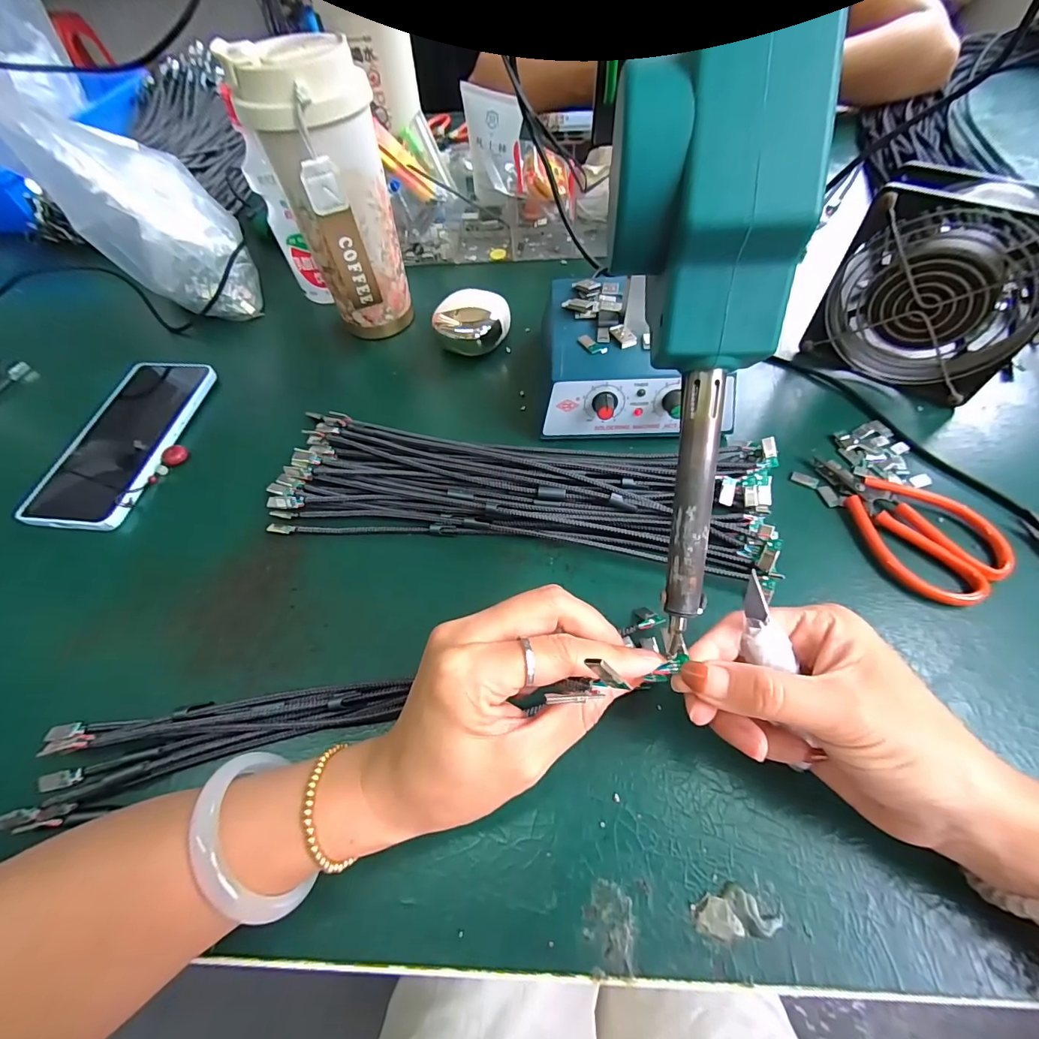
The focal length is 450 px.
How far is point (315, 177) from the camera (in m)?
0.31
